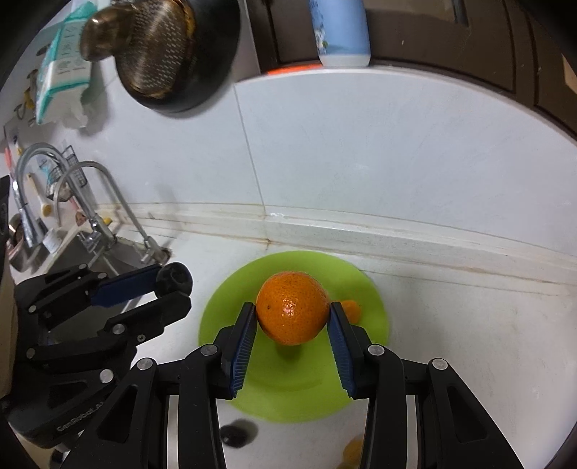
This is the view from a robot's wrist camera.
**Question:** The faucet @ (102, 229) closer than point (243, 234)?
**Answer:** no

